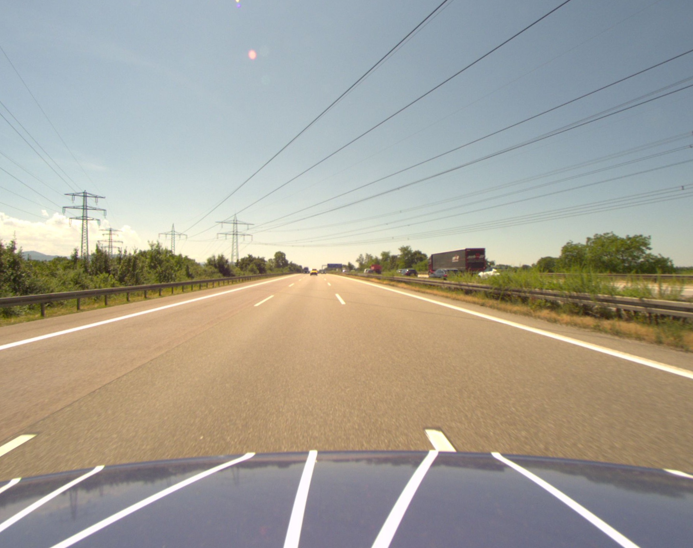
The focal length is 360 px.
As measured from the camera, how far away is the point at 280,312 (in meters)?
13.3

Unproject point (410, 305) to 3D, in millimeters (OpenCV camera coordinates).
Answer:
(2635, 1323, 15410)

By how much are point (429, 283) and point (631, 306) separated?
15.3 m

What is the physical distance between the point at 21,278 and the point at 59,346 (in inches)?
451

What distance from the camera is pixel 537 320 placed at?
11.1 metres

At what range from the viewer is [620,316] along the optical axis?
9.79m

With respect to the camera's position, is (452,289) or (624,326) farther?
(452,289)

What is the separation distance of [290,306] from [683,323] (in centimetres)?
1208

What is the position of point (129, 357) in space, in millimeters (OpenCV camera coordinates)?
(-4290, 1641, 6632)

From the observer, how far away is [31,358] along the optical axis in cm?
654

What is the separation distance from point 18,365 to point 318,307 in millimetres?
9993

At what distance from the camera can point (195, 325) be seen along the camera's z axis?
409 inches

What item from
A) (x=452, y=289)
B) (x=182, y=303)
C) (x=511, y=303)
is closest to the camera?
(x=511, y=303)

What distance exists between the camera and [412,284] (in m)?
28.2

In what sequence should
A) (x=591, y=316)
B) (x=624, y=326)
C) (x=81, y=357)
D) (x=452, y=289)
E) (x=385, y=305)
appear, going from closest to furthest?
(x=81, y=357) → (x=624, y=326) → (x=591, y=316) → (x=385, y=305) → (x=452, y=289)

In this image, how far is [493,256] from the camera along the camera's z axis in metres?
45.8

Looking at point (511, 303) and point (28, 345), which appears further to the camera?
point (511, 303)

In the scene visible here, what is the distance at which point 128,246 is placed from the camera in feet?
85.3

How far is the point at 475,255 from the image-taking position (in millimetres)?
45165

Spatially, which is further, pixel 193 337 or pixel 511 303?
pixel 511 303

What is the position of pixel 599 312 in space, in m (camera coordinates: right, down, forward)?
(7.08, 1.10, 10.83)

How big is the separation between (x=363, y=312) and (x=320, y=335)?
14.7 feet

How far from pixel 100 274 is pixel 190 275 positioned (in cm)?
1523
